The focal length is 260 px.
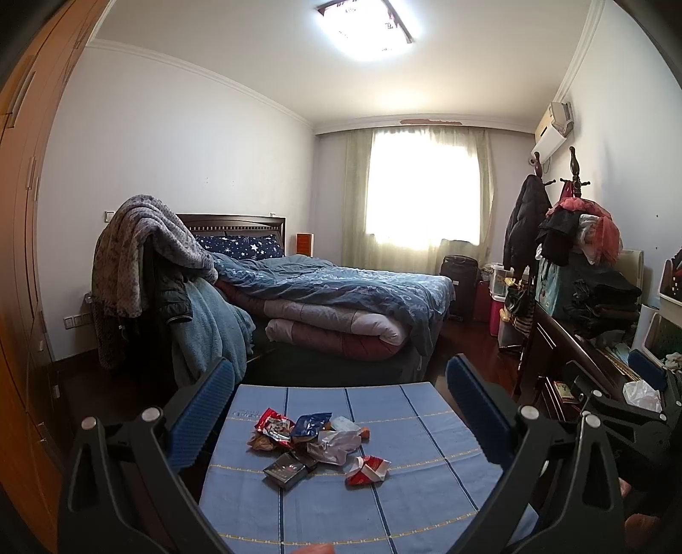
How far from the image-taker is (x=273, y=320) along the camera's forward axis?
1058 millimetres

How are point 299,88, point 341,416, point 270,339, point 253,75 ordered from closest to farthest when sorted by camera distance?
point 341,416
point 270,339
point 253,75
point 299,88

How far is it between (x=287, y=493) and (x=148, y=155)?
2440 mm

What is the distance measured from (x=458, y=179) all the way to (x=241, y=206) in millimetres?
2641

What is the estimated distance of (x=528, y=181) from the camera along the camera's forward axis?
149.7 centimetres

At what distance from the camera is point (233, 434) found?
1.572ft

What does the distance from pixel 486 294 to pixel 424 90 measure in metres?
2.416

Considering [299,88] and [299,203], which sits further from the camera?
[299,203]

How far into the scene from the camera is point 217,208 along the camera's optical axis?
2.379 meters

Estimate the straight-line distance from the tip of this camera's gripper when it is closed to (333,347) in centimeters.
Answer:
80.5

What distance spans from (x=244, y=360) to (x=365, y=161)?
328.3 cm

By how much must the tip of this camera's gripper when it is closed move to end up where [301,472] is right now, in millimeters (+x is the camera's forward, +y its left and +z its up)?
(257, 73, -316)

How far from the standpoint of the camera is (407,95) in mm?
2377

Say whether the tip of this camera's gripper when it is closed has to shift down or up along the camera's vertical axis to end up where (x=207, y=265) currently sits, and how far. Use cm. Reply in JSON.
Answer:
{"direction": "up", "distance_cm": 9.5}

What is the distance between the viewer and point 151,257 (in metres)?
0.602

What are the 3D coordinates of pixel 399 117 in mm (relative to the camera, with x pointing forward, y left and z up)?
(2994, -783, 2244)

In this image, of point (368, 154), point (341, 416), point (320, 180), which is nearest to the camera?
point (341, 416)

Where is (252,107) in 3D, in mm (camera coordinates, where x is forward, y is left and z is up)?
(2461, 1055, 2072)

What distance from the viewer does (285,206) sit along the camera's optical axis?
10.900ft

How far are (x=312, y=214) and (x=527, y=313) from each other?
10.398 ft

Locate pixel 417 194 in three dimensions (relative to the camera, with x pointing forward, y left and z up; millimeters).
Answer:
(3174, -980, 1143)

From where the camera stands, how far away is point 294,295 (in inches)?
40.35

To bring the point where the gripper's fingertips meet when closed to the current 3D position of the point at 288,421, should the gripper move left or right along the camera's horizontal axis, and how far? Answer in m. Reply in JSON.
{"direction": "left", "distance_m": 0.113}

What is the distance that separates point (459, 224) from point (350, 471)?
3176mm

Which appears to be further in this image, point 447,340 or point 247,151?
point 247,151

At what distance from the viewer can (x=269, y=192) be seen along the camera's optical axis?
3015 mm
